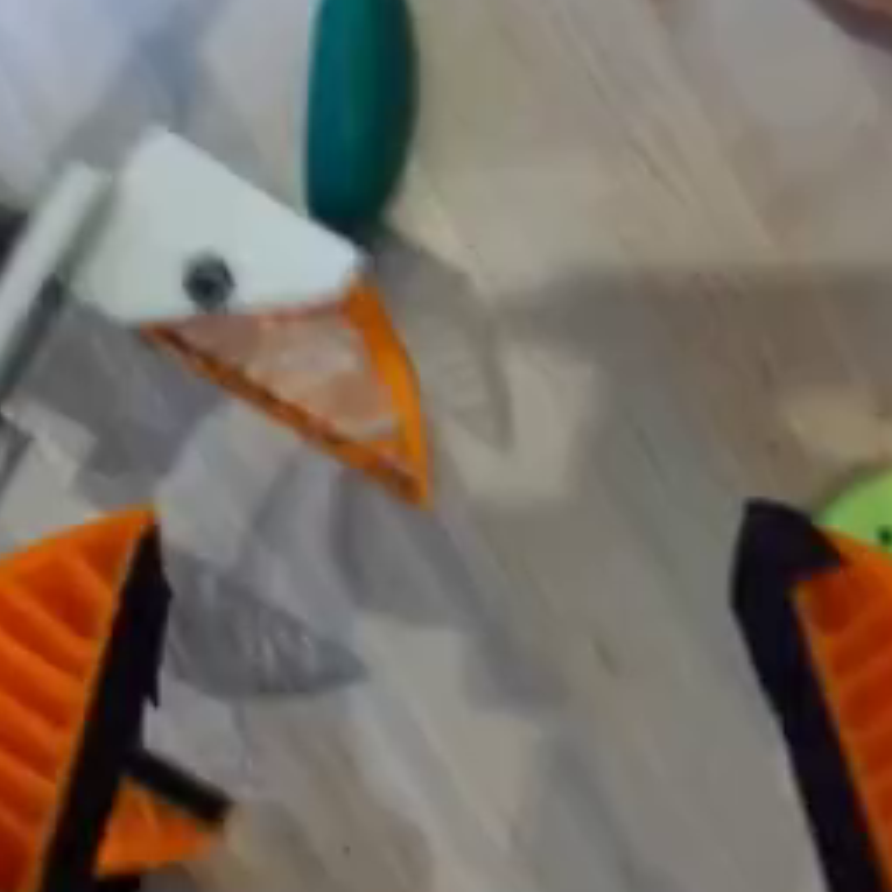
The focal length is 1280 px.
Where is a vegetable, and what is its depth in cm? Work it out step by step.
Location: (362, 92)
Endpoints: (306, 99), (414, 99)
Size in the image = 414 - 306 = 108 px
True size ≈ 3.5 cm
Distance from the camera = focal length · true size / size in the image = 1280 · 3.5 / 108 = 41.5 cm
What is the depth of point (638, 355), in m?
0.438
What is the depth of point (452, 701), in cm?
46.6
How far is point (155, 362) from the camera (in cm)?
45.7
